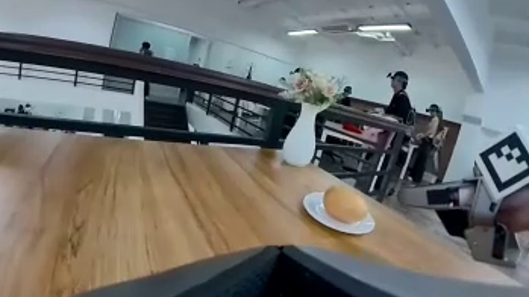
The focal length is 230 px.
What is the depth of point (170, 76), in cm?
67.7
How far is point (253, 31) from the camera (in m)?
5.752
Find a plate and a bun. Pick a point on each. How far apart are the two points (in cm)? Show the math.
Plate: at (313, 200), depth ~ 48.7 cm
Bun: at (346, 206), depth ~ 40.7 cm
Gap in the image plane ~ 5.1 cm
Depth gap = 48.7 - 40.7 = 8.0 cm
Distance = sqrt(gap in the image plane**2 + depth gap**2) = sqrt(5.1**2 + 8.0**2) = 9.5 cm
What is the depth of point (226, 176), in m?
0.519
